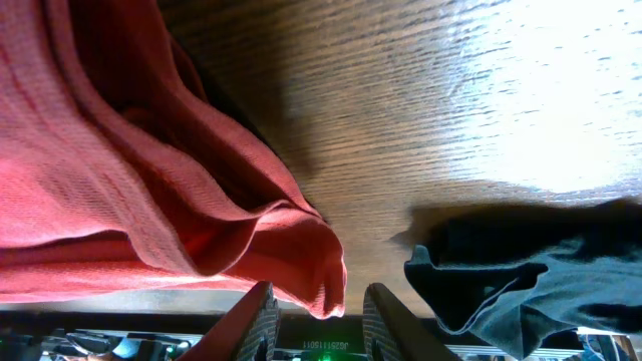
From the hand camera's perspective, the fabric seen at column 152, row 202 is offset from the gripper centerline by 4.3cm up.
With respect to the gripper tips, the lateral displacement of the fabric seen at column 152, row 202 is 3.0cm left.
Measured left/right from the fingertips, the garment seen at column 534, row 281 sits 9.4cm right.
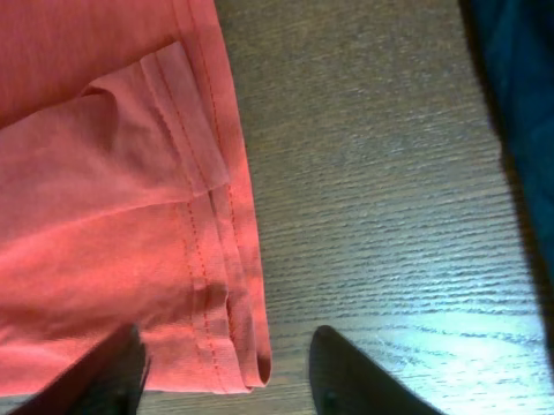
From the hand camera's perspective, the dark garment seen at column 537, row 35 is offset from the gripper centerline by 7.2cm up.
With respect to the gripper tips, the lateral displacement of the dark garment seen at column 537, row 35 is 9.5cm right.
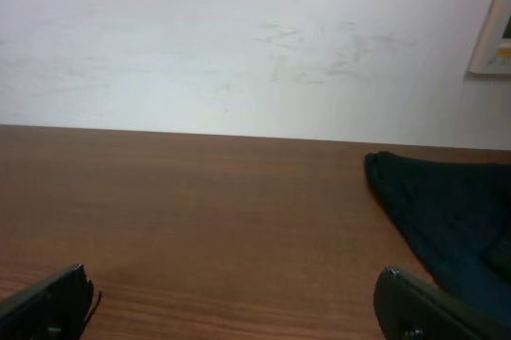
With respect to the gripper tips, the lateral displacement of the garment seen at column 462, row 207 is 29.7cm right.
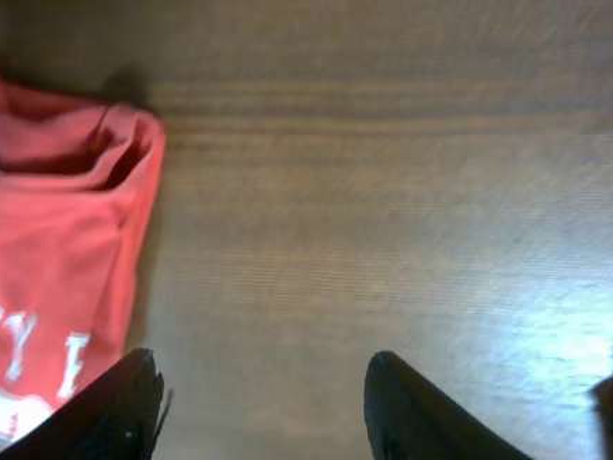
With respect to the gripper tips, the lateral displacement of the garment seen at column 14, row 170 is 13.3cm left.
